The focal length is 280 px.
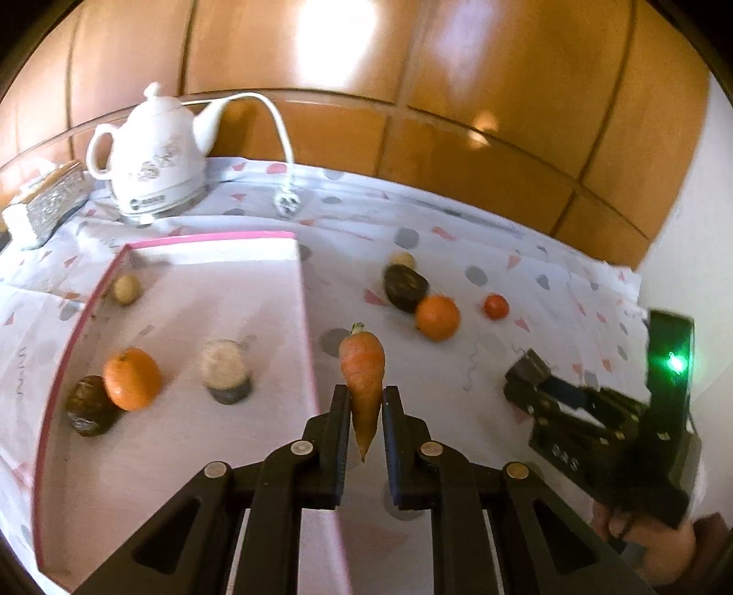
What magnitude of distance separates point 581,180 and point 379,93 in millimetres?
427

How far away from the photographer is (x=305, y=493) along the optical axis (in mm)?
65

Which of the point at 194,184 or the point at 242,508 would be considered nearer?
the point at 242,508

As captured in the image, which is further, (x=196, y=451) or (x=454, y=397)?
(x=454, y=397)

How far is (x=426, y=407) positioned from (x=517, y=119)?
0.48m

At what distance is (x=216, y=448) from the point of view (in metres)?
0.14

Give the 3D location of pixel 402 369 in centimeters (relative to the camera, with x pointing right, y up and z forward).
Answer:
(2.9, -3.9, 21.1)

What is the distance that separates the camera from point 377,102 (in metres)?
0.35

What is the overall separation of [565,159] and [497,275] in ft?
1.05

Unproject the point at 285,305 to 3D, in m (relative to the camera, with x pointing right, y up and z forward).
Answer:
(-0.064, 0.010, 0.224)

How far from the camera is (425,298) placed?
10.04 inches

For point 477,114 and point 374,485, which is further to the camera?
point 477,114

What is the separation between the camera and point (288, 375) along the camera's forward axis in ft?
0.60

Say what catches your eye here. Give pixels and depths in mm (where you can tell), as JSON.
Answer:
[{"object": "white kettle", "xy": [151, 160], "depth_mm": 232}, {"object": "small brown fruit", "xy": [125, 288], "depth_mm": 178}, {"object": "carrot", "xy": [361, 375], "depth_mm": 122}, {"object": "dark chunk", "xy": [90, 407]}, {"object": "glittery box", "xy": [50, 201]}, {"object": "cut chunk", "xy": [227, 368], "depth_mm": 149}]

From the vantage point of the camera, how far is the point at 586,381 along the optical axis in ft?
0.83

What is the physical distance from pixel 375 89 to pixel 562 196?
409 mm

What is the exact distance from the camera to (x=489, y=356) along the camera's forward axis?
0.25 m

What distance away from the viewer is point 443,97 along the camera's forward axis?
32.9 centimetres
